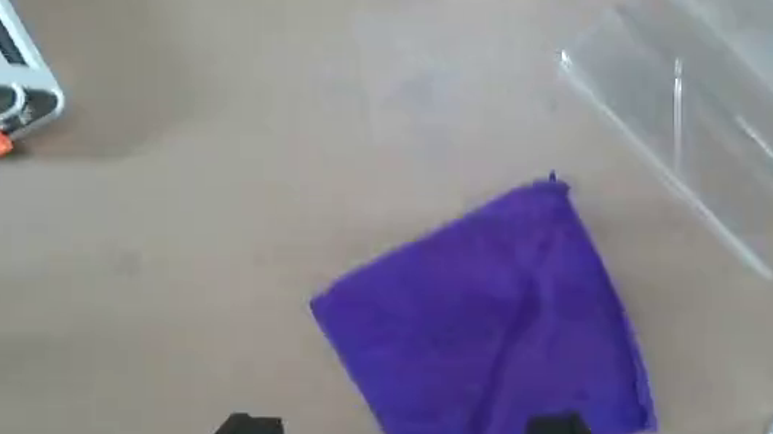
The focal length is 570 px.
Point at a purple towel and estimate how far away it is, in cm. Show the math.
Pixel: (489, 325)
Opposite edges: (370, 406), (616, 294)
Span in the image = √((616 - 370)² + (406 - 294)²) = 270 px
Real span ≈ 28.0 cm
Distance = focal length · real span / span in the image = 570 · 28.0 / 270 = 59.1 cm
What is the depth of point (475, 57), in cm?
52.1
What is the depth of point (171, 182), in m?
0.559
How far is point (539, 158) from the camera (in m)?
0.536
